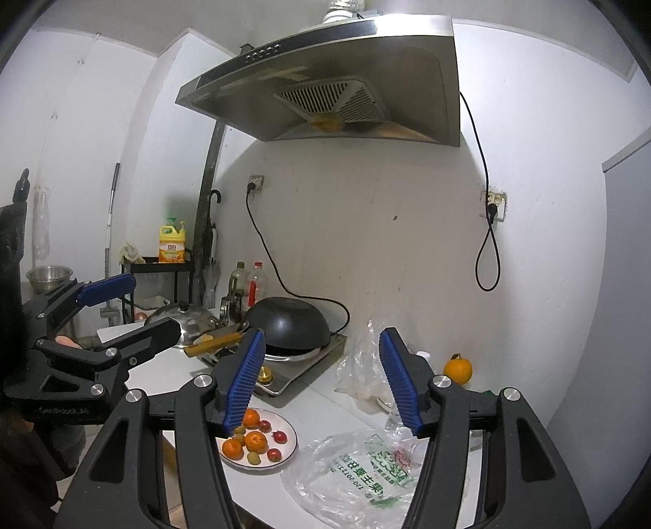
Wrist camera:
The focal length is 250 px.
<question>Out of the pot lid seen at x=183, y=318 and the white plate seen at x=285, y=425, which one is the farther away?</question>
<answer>pot lid</answer>
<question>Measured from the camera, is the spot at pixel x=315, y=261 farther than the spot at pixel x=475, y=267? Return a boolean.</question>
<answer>true</answer>
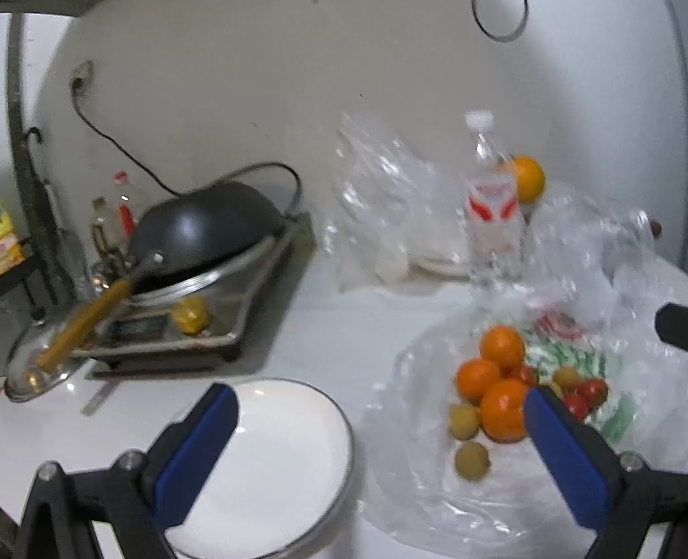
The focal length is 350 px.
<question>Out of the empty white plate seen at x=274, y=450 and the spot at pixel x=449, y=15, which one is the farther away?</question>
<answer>spot at pixel x=449, y=15</answer>
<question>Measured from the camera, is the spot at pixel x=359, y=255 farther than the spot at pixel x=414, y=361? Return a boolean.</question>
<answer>true</answer>
